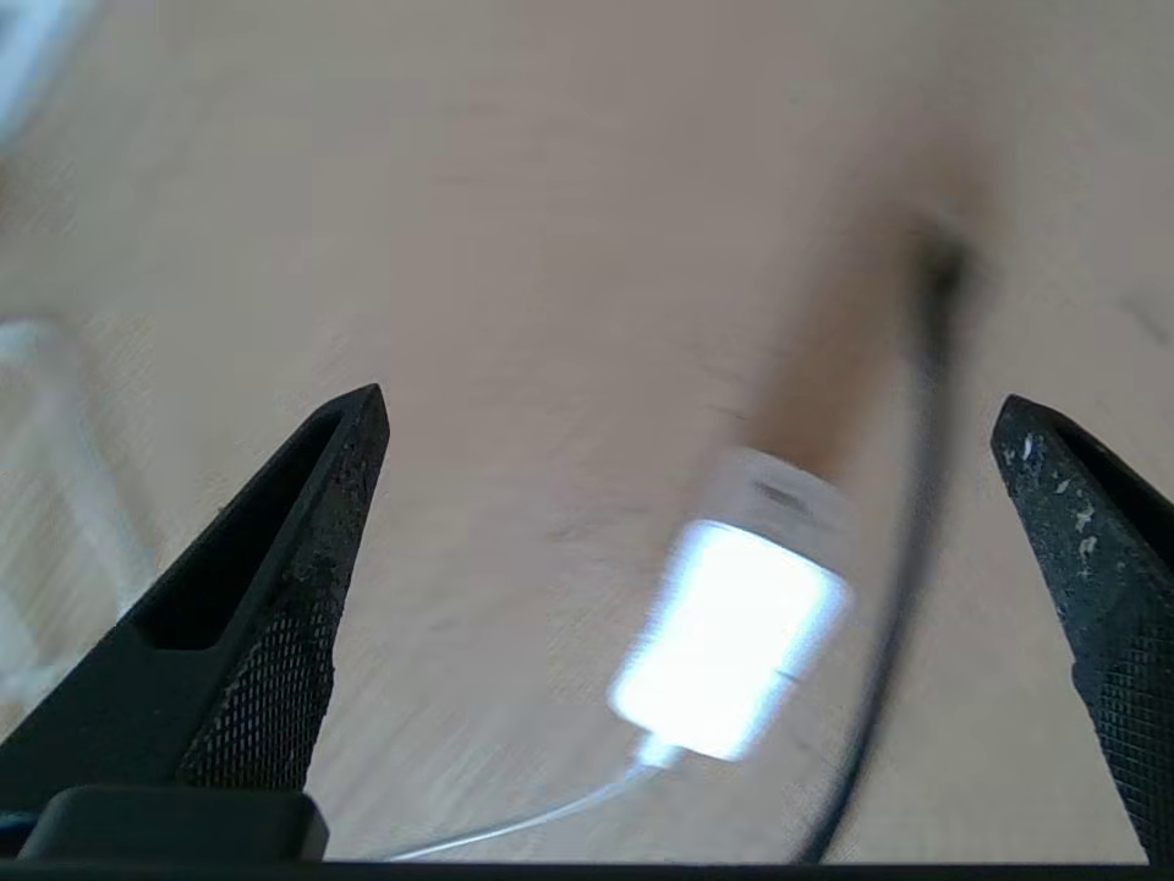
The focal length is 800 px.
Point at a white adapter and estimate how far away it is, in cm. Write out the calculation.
Pixel: (752, 601)
Edges: (680, 746), (808, 474)
Size in pixels = √((808 - 680)² + (746 - 474)²) = 301 px
Physical size ≈ 8.4 cm
Distance from the camera = focal length × physical size / size in pixels = 800 × 8.4 / 301 = 22.3 cm
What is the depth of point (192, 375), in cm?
23.7
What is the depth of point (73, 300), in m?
0.241
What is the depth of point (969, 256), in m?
0.204
